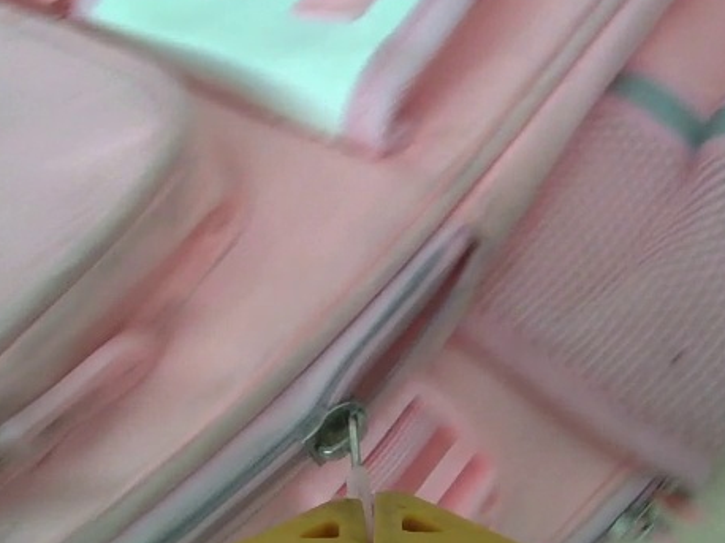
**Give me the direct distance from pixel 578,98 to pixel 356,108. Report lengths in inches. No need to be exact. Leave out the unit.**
2

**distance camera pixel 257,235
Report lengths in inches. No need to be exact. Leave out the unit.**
5

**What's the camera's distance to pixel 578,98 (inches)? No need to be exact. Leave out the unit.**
5

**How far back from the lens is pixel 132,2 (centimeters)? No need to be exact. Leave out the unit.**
18

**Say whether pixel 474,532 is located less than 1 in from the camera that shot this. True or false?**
False

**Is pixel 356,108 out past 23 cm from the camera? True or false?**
False

